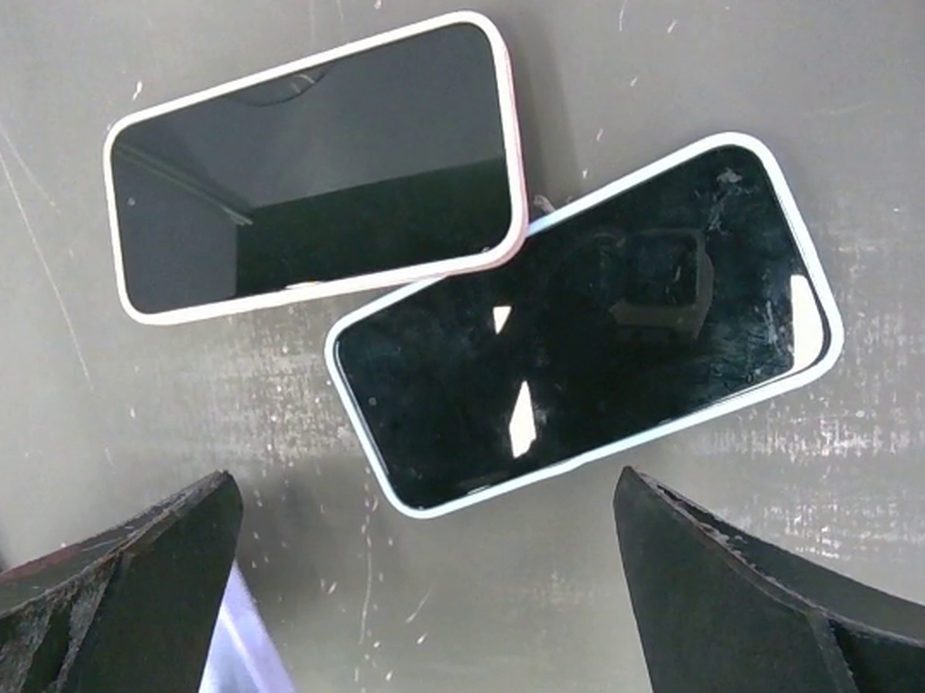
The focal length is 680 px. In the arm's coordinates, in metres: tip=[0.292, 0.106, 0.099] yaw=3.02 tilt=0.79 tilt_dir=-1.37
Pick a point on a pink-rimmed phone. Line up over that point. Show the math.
Pink-rimmed phone: pixel (316, 167)
Spot straight below the gripper: (500, 427)
Gap right in the picture ≈ -0.060 m
Gap up in the picture ≈ 0.083 m
Picture right, in the arm's axes = (cos(yaw), sin(yaw)) = (cos(3.02), sin(3.02)) = (-0.993, 0.121)
Picture up, in the arm's axes = (-sin(yaw), cos(yaw)) = (-0.121, -0.993)
Move = gap right * picture right + gap up * picture up = -0.060 * (-0.993, 0.121) + 0.083 * (-0.121, -0.993) = (0.050, -0.090) m
Goal = tip + move = (0.292, 0.106) + (0.050, -0.090) = (0.342, 0.016) m
Distance to move = sqrt(0.050^2 + (-0.090)^2) = 0.103 m
Already lined up (within 0.02 m)? 0.103 >= 0.02, so no
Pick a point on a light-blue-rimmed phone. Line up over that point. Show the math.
Light-blue-rimmed phone: pixel (582, 321)
Spot straight below the gripper: (500, 427)
Gap right in the picture ≈ 0.025 m
Gap up in the picture ≈ 0.034 m
Picture right, in the arm's axes = (cos(yaw), sin(yaw)) = (cos(3.02), sin(3.02)) = (-0.993, 0.121)
Picture up, in the arm's axes = (-sin(yaw), cos(yaw)) = (-0.121, -0.993)
Move = gap right * picture right + gap up * picture up = 0.025 * (-0.993, 0.121) + 0.034 * (-0.121, -0.993) = (-0.029, -0.031) m
Goal = tip + move = (0.292, 0.106) + (-0.029, -0.031) = (0.263, 0.075) m
Distance to move = sqrt((-0.029)^2 + (-0.031)^2) = 0.042 m
Already lined up (within 0.02 m)? 0.042 >= 0.02, so no
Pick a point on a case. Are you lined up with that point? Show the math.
Case: pixel (251, 685)
Spot straight below the gripper: (500, 427)
Gap right in the picture ≈ -0.073 m
Gap up in the picture ≈ -0.084 m
Picture right, in the arm's axes = (cos(yaw), sin(yaw)) = (cos(3.02), sin(3.02)) = (-0.993, 0.121)
Picture up, in the arm's axes = (-sin(yaw), cos(yaw)) = (-0.121, -0.993)
Move = gap right * picture right + gap up * picture up = -0.073 * (-0.993, 0.121) + (-0.084) * (-0.121, -0.993) = (0.083, 0.075) m
Goal = tip + move = (0.292, 0.106) + (0.083, 0.075) = (0.375, 0.181) m
Distance to move = sqrt(0.083^2 + 0.075^2) = 0.112 m
Lined up (within 0.02 m)? 0.112 >= 0.02, so no
